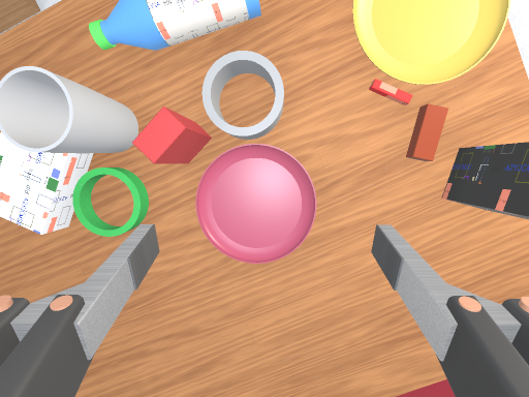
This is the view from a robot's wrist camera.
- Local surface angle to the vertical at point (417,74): 69°
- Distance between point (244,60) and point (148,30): 11.3 cm
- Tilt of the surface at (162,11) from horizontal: 27°
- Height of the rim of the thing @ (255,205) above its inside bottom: 1.2 cm
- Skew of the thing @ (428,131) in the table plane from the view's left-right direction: 78°
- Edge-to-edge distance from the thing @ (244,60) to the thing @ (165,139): 1.9 cm
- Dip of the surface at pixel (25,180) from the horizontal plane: 0°
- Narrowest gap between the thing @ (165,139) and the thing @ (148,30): 9.1 cm
